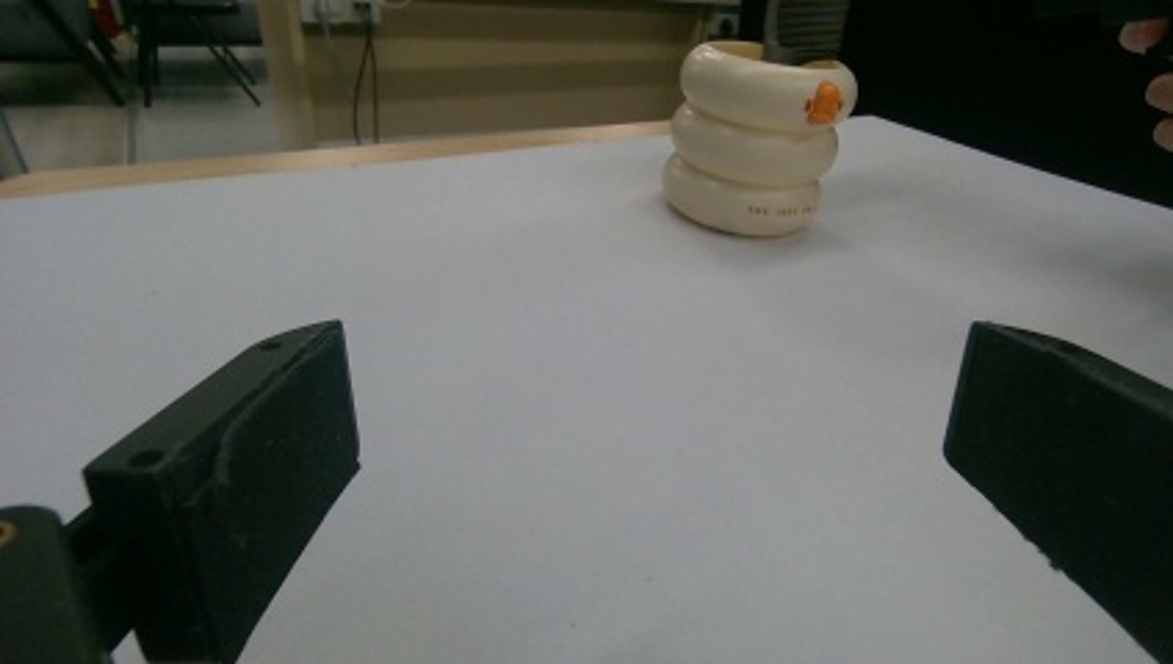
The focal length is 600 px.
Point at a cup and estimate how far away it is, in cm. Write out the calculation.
Position in the image: (759, 134)
Edges: (733, 234), (773, 64)
Apparent size = √((773 - 733)² + (234 - 64)²) = 175 px
Actual size ≈ 9.5 cm
Distance = focal length · actual size / apparent size = 600 · 9.5 / 175 = 32.6 cm
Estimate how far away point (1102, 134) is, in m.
0.726
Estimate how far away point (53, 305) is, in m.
0.240
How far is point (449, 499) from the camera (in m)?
0.184
